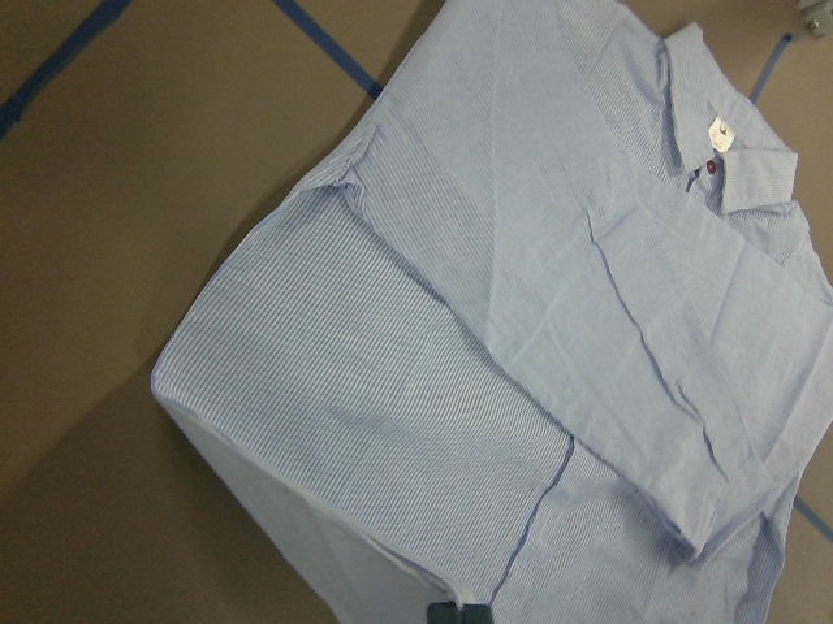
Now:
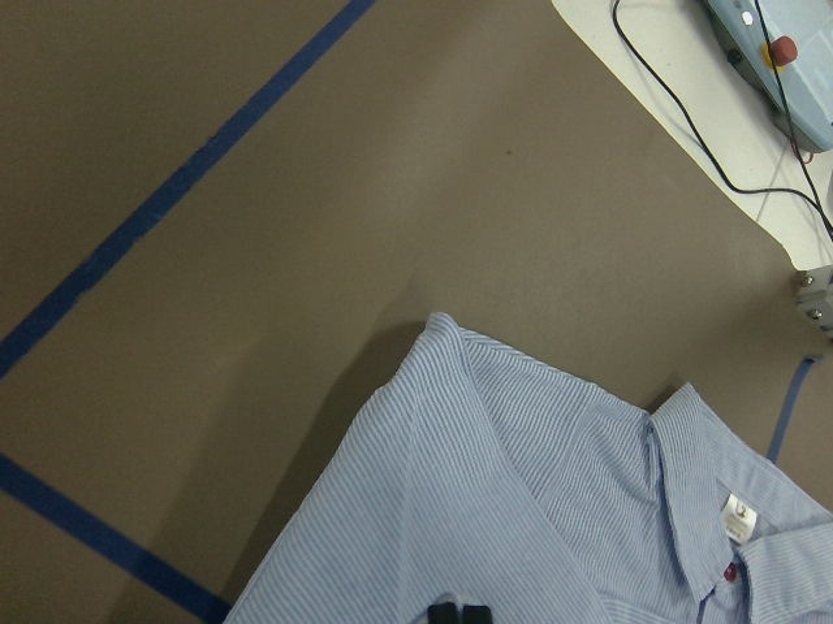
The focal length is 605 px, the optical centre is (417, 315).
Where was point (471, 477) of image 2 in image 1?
[538, 45]
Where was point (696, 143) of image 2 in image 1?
out of view
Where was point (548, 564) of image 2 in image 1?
[587, 119]
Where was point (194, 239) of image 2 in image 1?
out of view
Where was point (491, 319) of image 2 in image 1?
out of view
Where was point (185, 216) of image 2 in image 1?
out of view
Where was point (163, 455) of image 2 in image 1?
out of view
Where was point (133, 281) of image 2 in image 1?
out of view
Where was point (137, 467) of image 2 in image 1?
out of view
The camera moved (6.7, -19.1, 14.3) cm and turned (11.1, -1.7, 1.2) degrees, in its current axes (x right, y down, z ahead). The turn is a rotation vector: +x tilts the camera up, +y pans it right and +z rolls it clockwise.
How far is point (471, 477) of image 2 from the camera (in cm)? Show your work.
Same point in image 1: (538, 45)
Lens distortion: small
Corrected for the turn = (538, 45) rotated by (-11.1, 1.7, -1.2) degrees = (544, 172)
Shift in y = 172 - 477 = -305 px
Pixels from centre = 172 - 315 = -143 px
Depth = (focal length · move down - pixels from centre · move ahead) / shift = (605 · (-19.1) - (-143) · 14.3) / (-305) = (-11555.5 - (-2044.9)) / (-305) = -9510.6 / (-305) = 31.2 cm
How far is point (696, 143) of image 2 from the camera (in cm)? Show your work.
Same point in image 1: out of view, so can't triangulate
Depth ≈ 61.8 cm
